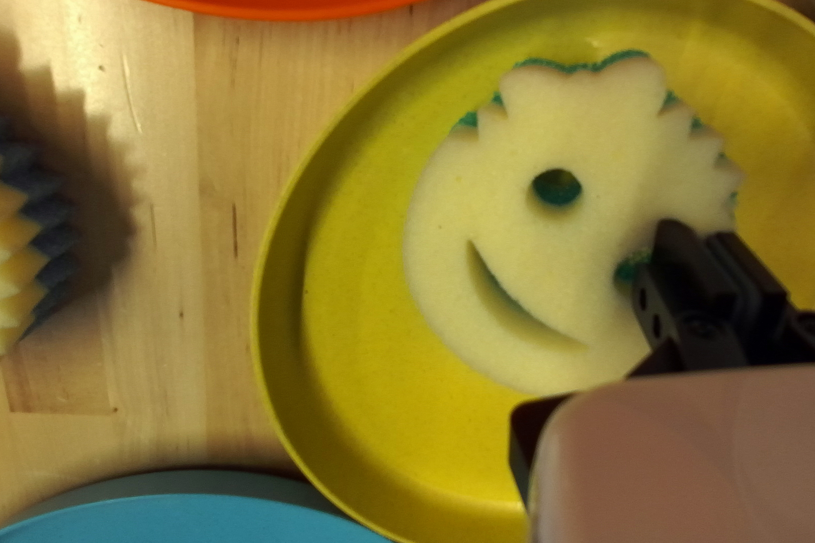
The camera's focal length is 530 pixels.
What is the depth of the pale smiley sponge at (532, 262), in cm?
15.3
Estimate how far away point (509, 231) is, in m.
0.15
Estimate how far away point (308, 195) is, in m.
0.17
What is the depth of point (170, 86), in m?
0.17
